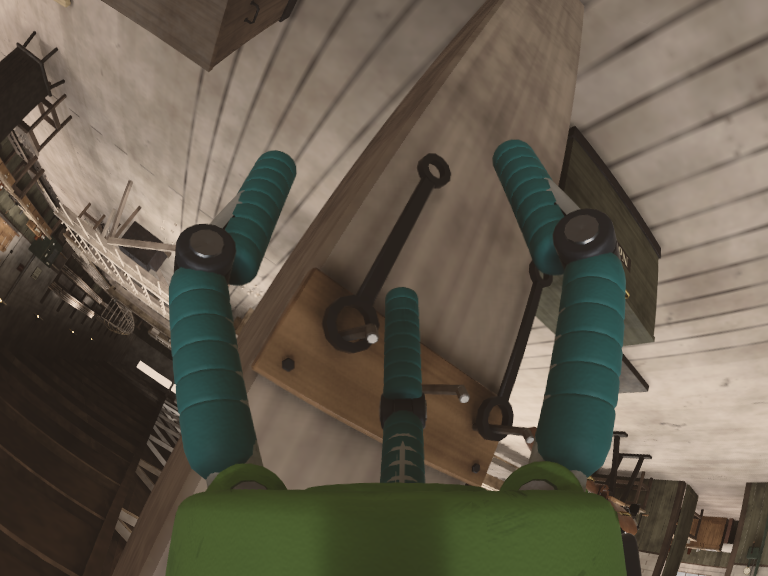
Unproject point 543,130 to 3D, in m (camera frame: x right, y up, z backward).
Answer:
(0.248, 0.245, -0.539)

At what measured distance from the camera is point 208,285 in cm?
7.5

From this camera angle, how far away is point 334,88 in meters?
1.763

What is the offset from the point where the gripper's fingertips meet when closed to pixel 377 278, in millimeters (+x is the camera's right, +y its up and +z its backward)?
(-9, -13, -159)

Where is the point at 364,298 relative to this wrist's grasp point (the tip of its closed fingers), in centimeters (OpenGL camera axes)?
(-1.8, -2.8, -15.1)

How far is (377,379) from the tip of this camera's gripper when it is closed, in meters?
0.195

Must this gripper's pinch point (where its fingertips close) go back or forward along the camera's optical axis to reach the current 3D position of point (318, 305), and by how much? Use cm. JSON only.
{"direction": "forward", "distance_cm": 16.0}

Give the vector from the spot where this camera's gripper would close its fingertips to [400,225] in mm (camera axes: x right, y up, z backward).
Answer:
(9, 30, -179)

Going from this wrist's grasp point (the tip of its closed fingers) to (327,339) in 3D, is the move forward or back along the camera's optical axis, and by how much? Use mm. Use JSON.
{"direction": "forward", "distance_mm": 136}

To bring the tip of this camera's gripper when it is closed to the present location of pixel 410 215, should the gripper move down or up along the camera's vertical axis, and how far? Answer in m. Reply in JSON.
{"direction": "up", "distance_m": 0.039}

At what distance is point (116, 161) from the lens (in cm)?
367.0

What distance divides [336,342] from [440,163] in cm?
19.3

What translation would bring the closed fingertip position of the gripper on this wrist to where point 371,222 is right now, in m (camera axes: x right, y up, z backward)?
(-0.016, 0.038, -0.217)

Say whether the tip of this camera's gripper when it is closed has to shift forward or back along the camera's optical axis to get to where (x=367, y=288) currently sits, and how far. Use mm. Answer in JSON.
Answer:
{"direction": "forward", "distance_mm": 153}

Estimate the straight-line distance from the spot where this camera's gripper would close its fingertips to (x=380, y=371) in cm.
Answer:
19.5

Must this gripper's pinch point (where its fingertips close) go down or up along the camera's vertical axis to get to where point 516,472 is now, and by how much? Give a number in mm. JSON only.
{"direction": "down", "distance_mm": 49}

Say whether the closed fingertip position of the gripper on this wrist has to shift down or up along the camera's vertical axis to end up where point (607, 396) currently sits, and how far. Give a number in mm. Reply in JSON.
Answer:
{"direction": "down", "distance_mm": 38}

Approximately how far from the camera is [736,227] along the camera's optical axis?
4.167 ft
